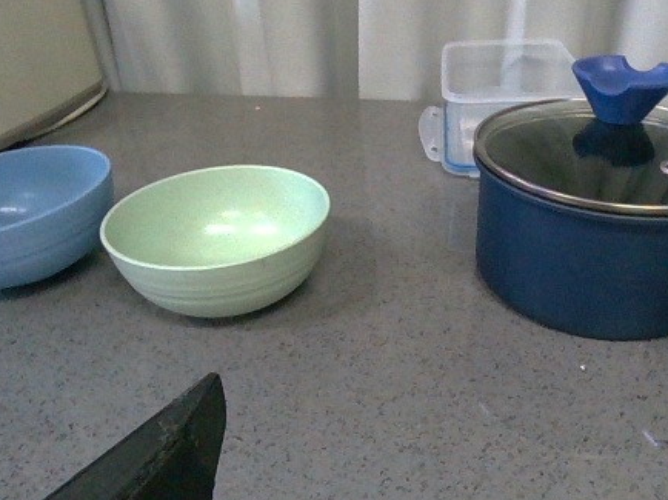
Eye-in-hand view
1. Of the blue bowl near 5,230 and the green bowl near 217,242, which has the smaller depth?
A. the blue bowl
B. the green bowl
A. the blue bowl
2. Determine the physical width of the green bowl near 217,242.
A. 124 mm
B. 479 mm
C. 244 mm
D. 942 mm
A. 124 mm
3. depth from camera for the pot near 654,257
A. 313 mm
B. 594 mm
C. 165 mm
A. 313 mm
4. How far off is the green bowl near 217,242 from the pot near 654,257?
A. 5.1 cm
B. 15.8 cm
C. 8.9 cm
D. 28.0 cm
D. 28.0 cm
